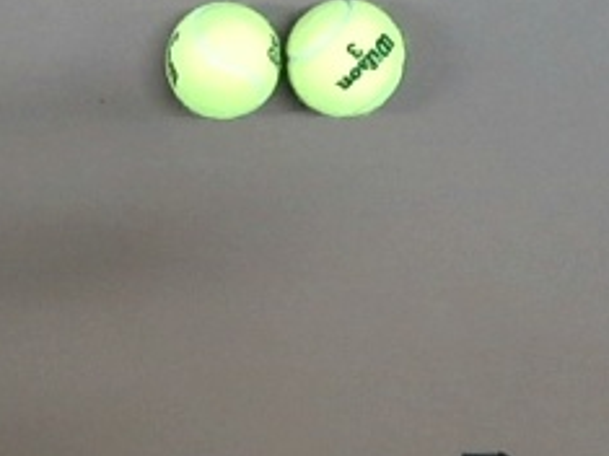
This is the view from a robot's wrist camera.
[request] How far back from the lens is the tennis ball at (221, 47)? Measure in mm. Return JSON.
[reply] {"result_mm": 560}
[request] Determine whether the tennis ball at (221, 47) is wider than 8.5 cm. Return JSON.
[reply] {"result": false}
